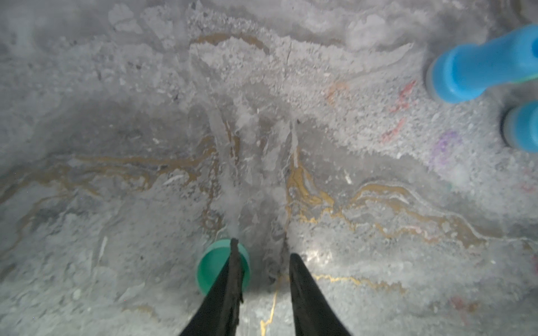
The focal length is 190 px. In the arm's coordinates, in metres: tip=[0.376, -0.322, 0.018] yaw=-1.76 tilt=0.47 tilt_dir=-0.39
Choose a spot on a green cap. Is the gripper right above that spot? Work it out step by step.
Green cap: at (213, 266)
Going straight down, the gripper lands at: (264, 260)
Gap right in the image ≈ -0.025 m
Gap up in the image ≈ 0.000 m
Image right, in the arm's axes = (cos(yaw), sin(yaw)) = (cos(-1.76), sin(-1.76)) = (-0.188, -0.982)
Image up, in the arm's axes = (-sin(yaw), cos(yaw)) = (0.982, -0.188)
Move = gap right × image right + gap up × image up = -0.025 × (-0.188, -0.982) + 0.000 × (0.982, -0.188) = (0.005, 0.025) m
New position = tip + move = (0.376, -0.322) + (0.005, 0.025) = (0.381, -0.297) m
Length of the move = √(0.005² + 0.025²) = 0.025 m
Lined up (within 0.02 m)? 0.025 ≥ 0.02, so no
